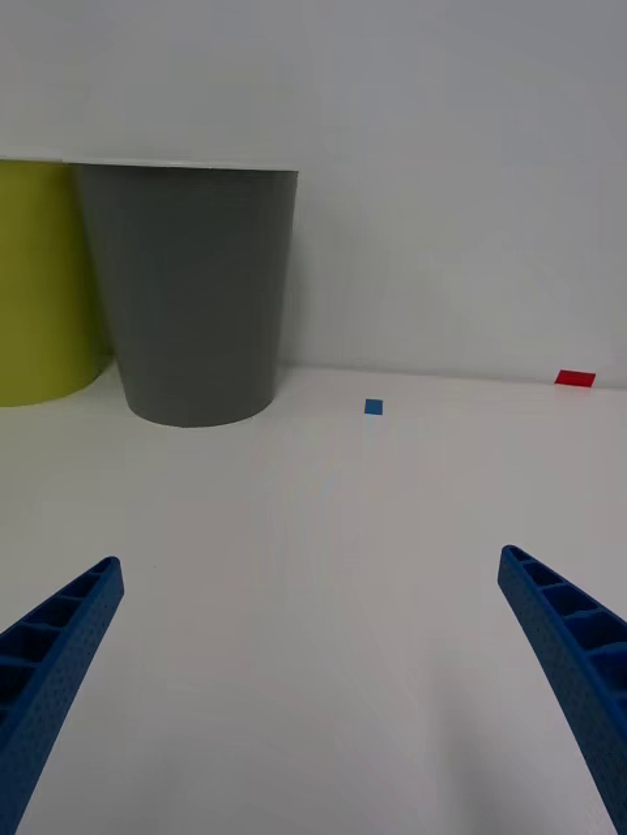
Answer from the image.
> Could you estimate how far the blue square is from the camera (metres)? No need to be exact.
0.55 metres.
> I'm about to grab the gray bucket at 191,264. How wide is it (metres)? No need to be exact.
0.16 metres.
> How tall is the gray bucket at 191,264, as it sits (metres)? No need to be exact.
0.22 metres.
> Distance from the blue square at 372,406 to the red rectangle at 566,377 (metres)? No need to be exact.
0.27 metres.
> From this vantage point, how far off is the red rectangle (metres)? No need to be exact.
0.64 metres.
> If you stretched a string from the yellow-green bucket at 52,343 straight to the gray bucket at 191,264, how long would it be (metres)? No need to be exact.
0.20 metres.
